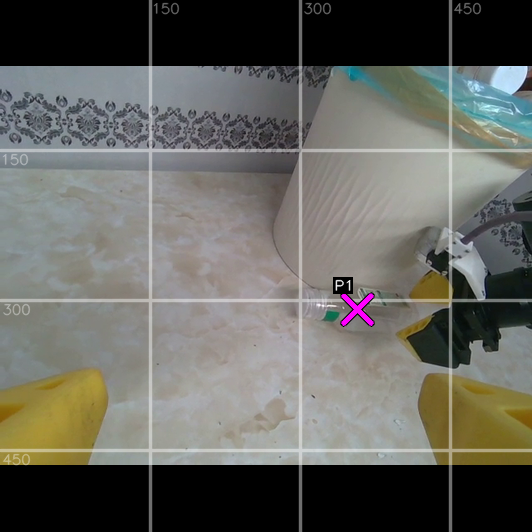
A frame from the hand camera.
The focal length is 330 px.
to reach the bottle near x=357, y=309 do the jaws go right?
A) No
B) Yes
B)
